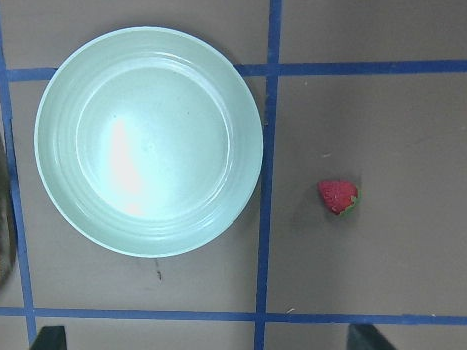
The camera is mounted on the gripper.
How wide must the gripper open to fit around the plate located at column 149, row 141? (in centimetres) 19.7
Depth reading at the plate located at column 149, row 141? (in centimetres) 41.9
